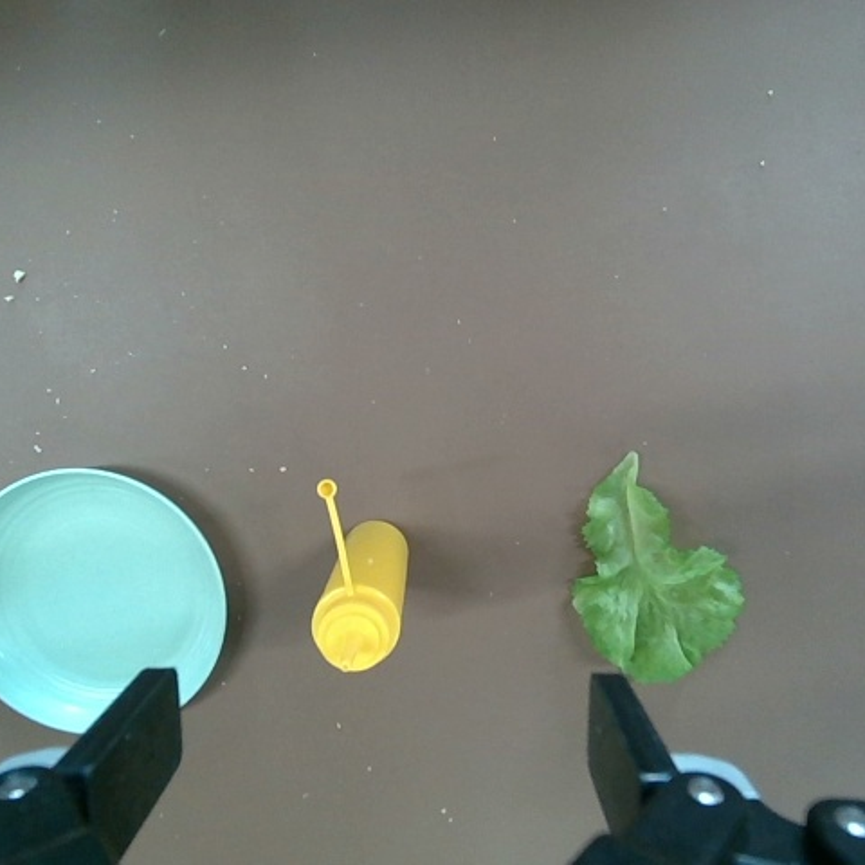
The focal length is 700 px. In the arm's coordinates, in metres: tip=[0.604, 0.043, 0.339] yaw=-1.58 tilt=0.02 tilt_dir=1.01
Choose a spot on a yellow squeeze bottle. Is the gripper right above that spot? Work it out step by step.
Yellow squeeze bottle: at (357, 611)
Where the gripper would land: (427, 469)
Gap right in the image ~ -0.034 m
Gap up in the image ~ -0.051 m
Image right, in the arm's axes = (cos(yaw), sin(yaw)) = (cos(-1.58), sin(-1.58)) = (-0.009, -1.000)
Image up, in the arm's axes = (-sin(yaw), cos(yaw)) = (1.000, -0.009)
Move = gap right * image right + gap up * image up = -0.034 * (-0.009, -1.000) + (-0.051) * (1.000, -0.009) = (-0.051, 0.034) m
Target = tip + move = (0.604, 0.043) + (-0.051, 0.034) = (0.553, 0.077) m
Length of the move = sqrt((-0.051)**2 + 0.034**2) = 0.061 m
Lined up (within 0.02 m)? 0.061 >= 0.02, so no
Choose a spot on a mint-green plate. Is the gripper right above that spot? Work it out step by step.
Mint-green plate: at (85, 584)
Where the gripper would land: (427, 469)
Gap right in the image ~ -0.253 m
Gap up in the image ~ -0.082 m
Image right, in the arm's axes = (cos(yaw), sin(yaw)) = (cos(-1.58), sin(-1.58)) = (-0.009, -1.000)
Image up, in the arm's axes = (-sin(yaw), cos(yaw)) = (1.000, -0.009)
Move = gap right * image right + gap up * image up = -0.253 * (-0.009, -1.000) + (-0.082) * (1.000, -0.009) = (-0.080, 0.254) m
Target = tip + move = (0.604, 0.043) + (-0.080, 0.254) = (0.524, 0.297) m
Length of the move = sqrt((-0.080)**2 + 0.254**2) = 0.266 m
Lined up (within 0.02 m)? 0.266 >= 0.02, so no
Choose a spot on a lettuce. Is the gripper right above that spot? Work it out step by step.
Lettuce: at (658, 604)
Where the gripper would land: (427, 469)
Gap right in the image ~ 0.166 m
Gap up in the image ~ -0.100 m
Image right, in the arm's axes = (cos(yaw), sin(yaw)) = (cos(-1.58), sin(-1.58)) = (-0.009, -1.000)
Image up, in the arm's axes = (-sin(yaw), cos(yaw)) = (1.000, -0.009)
Move = gap right * image right + gap up * image up = 0.166 * (-0.009, -1.000) + (-0.100) * (1.000, -0.009) = (-0.101, -0.165) m
Target = tip + move = (0.604, 0.043) + (-0.101, -0.165) = (0.503, -0.122) m
Length of the move = sqrt((-0.101)**2 + (-0.165)**2) = 0.193 m
Lined up (within 0.02 m)? 0.193 >= 0.02, so no
